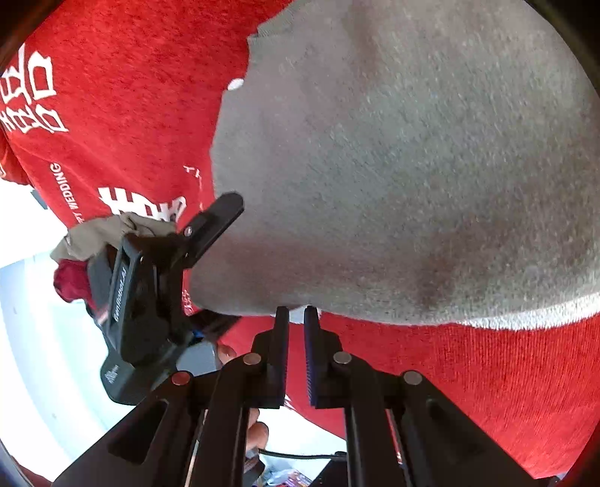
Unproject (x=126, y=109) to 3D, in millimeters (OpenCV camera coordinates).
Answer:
(-240, -205, 210)

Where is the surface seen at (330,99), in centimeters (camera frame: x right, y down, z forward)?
(2.1, -9.5, 11.7)

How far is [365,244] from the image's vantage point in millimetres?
113

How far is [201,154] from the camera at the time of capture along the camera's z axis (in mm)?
384

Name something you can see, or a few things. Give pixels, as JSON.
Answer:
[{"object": "pale floor", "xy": [45, 337]}]

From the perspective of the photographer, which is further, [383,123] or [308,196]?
[308,196]

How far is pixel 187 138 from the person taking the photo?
0.327m

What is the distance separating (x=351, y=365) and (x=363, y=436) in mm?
31

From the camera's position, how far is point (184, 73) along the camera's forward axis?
190mm

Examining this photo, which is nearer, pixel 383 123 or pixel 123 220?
pixel 383 123

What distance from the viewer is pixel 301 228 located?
0.142 meters

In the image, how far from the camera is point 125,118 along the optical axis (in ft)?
0.742

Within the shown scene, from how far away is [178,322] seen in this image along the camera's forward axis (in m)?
0.133

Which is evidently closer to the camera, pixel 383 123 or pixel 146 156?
pixel 383 123

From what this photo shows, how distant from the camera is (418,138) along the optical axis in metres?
0.086

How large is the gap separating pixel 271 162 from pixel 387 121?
0.094m

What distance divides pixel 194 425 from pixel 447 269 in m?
0.112
